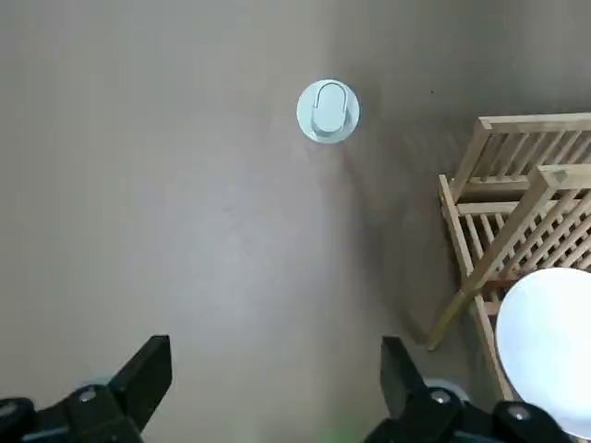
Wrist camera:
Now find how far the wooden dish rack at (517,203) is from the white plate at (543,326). 7.9 inches or so.
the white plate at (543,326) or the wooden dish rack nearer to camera the white plate
